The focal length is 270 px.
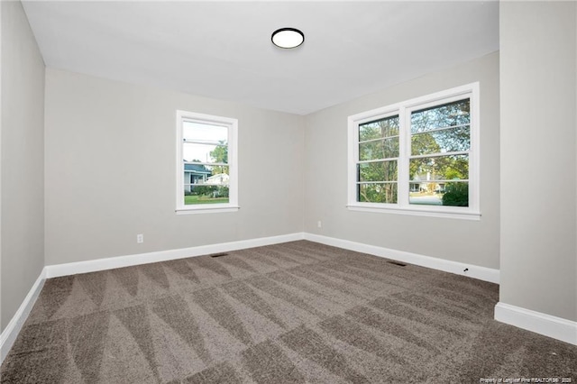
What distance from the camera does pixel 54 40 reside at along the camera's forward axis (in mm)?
2727

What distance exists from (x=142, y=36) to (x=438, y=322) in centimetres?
375

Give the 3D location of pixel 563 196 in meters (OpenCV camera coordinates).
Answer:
(1.93, 0.03, 1.89)

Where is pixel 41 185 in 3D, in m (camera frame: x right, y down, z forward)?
(-2.84, -0.08, 3.07)

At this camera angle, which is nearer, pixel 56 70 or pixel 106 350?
pixel 106 350

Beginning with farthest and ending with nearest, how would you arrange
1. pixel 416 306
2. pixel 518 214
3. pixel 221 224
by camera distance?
pixel 221 224
pixel 416 306
pixel 518 214

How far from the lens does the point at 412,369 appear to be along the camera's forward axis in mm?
1597

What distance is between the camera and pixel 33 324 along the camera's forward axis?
2.14m

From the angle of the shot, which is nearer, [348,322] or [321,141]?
[348,322]

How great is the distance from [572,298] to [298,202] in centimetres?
418

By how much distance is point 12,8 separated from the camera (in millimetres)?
2002

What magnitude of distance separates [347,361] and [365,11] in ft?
8.93

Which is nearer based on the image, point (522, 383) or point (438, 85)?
point (522, 383)

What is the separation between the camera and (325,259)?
4.07 m

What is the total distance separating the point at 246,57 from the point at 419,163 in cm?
271

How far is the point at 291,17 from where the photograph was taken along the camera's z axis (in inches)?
94.0

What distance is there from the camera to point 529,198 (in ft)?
6.63

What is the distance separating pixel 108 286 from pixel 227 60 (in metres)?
2.92

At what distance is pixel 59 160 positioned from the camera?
3.35m

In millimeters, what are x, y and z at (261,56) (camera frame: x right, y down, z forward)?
(-317, -1566, 3092)

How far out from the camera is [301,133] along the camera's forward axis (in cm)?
566

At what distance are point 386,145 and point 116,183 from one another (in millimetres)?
4018

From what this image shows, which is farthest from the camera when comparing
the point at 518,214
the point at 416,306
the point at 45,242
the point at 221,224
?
the point at 221,224
